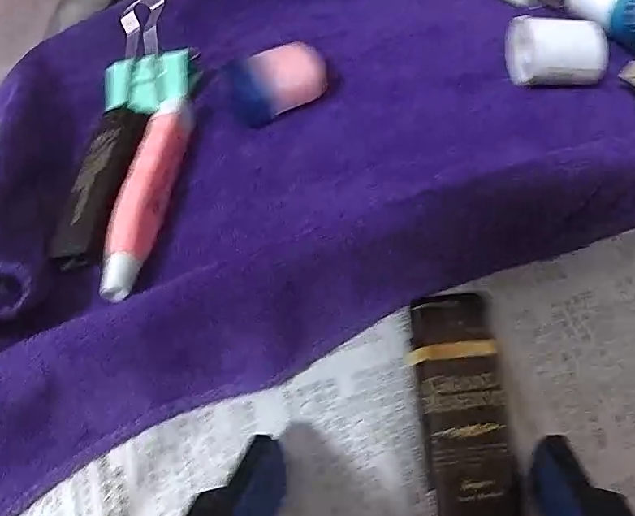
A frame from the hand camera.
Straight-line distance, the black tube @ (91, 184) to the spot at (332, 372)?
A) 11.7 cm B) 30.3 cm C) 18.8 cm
A
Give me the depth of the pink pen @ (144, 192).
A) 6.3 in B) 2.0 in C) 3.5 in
A
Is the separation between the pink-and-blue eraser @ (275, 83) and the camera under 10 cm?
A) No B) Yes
A
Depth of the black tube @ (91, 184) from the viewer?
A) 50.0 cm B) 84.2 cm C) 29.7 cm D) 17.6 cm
D
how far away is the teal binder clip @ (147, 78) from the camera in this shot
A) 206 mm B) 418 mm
A
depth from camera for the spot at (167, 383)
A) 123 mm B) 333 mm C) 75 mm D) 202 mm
A
